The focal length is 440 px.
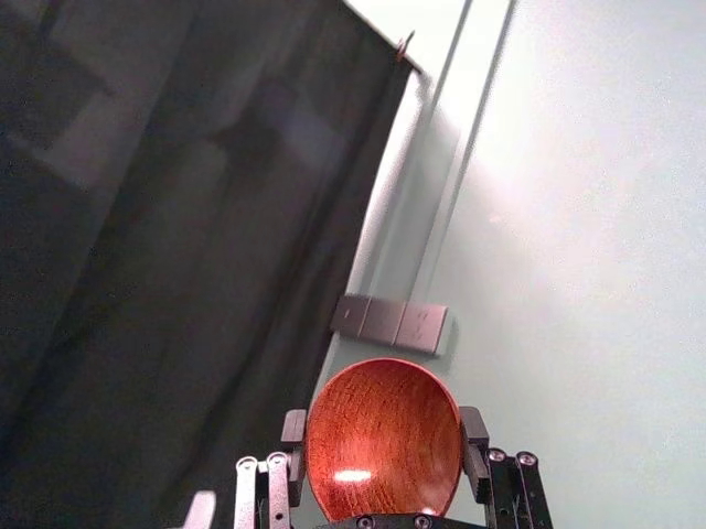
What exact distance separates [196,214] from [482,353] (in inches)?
22.96

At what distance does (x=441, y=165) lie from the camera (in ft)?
3.256

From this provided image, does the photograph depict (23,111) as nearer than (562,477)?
No

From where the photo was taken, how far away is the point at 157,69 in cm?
77.9

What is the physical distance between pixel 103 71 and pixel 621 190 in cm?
90.2

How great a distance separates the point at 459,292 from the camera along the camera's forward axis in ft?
2.714

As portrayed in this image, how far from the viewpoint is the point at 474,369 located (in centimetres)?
74.7

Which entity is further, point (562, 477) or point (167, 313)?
point (167, 313)

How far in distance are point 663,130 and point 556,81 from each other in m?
0.252

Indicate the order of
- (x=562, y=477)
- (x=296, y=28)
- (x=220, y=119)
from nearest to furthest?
(x=562, y=477) < (x=220, y=119) < (x=296, y=28)

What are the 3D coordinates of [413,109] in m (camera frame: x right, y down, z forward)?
(0.162, -0.413, 1.146)

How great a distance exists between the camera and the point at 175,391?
786mm

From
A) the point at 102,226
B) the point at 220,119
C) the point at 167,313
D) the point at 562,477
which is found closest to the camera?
the point at 562,477

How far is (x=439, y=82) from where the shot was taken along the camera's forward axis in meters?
1.117

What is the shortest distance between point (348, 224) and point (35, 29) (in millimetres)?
655

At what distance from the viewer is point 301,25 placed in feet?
3.220

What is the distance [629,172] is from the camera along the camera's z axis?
736 millimetres

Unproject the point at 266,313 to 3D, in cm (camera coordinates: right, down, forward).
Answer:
(-17.4, 9.8, 88.4)

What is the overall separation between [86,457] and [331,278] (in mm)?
549

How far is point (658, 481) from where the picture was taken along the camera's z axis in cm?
55.4

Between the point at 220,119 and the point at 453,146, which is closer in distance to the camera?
the point at 220,119

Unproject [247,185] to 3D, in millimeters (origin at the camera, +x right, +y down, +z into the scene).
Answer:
(-213, -163, 887)

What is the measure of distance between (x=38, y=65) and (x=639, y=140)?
1.001 metres
